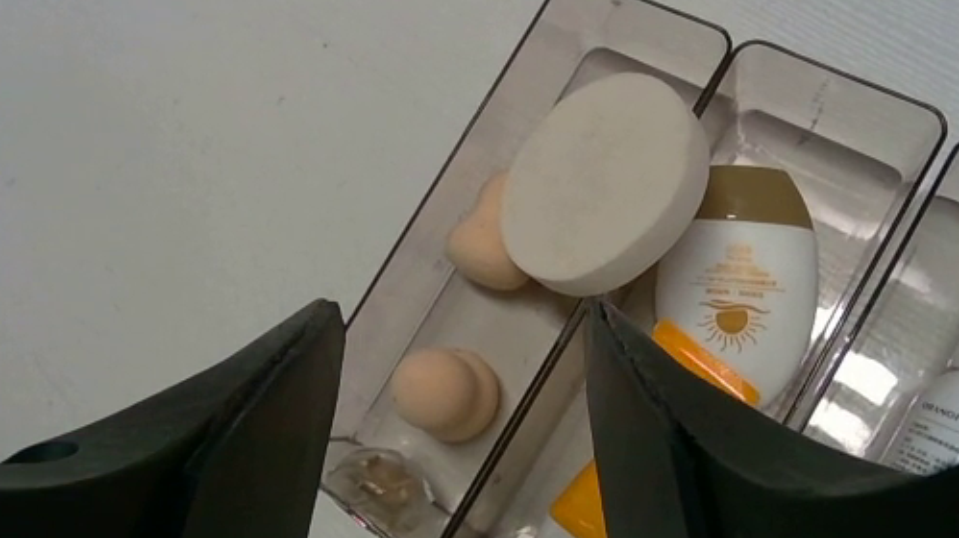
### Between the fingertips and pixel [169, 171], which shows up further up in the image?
Pixel [169, 171]

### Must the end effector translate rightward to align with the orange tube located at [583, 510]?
Yes

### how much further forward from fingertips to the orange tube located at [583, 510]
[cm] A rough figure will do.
2

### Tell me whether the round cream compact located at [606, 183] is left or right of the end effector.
right

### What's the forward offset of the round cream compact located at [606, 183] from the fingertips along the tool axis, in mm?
103

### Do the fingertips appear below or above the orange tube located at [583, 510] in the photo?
Above

